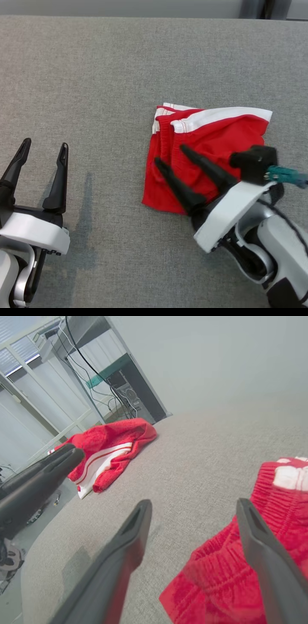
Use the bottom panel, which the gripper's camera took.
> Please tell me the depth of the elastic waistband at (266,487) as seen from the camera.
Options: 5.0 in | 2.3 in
5.0 in
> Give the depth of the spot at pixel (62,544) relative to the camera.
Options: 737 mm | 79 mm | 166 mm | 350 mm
350 mm
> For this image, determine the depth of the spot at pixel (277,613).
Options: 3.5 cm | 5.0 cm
5.0 cm
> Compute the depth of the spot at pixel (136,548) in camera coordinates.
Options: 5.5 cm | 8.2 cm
8.2 cm
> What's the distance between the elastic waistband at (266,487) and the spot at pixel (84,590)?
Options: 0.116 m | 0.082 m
0.116 m
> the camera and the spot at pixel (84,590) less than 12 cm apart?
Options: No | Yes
Yes
